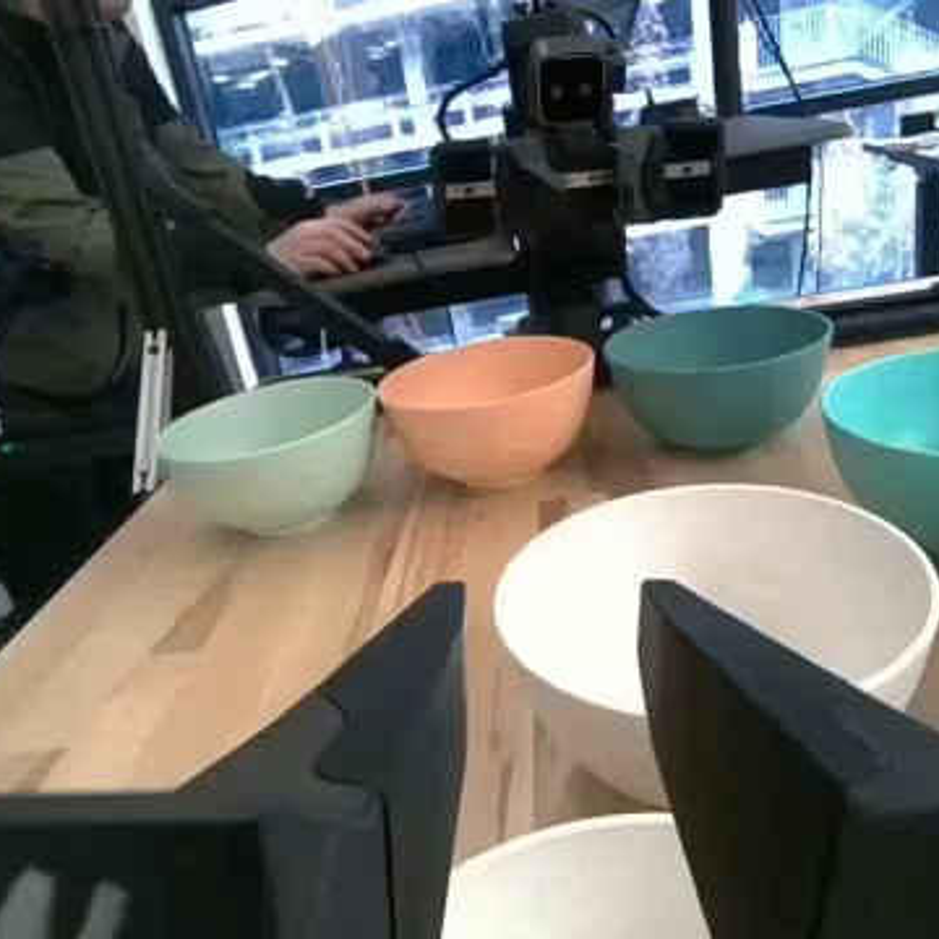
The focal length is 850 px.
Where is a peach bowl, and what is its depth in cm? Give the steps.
Pixel: (481, 444)
Endpoints: (400, 437), (590, 391)
Apparent size = √((590 - 400)² + (437 - 391)²) = 195 px
Physical size ≈ 12.6 cm
Depth = focal length × physical size / apparent size = 850 × 12.6 / 195 = 54.9 cm
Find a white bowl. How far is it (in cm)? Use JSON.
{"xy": [799, 562], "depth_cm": 34.1}
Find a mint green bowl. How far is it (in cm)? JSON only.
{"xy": [272, 473], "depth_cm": 51.1}
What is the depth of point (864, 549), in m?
0.314
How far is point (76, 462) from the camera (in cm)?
82.6
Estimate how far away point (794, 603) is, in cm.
34.0
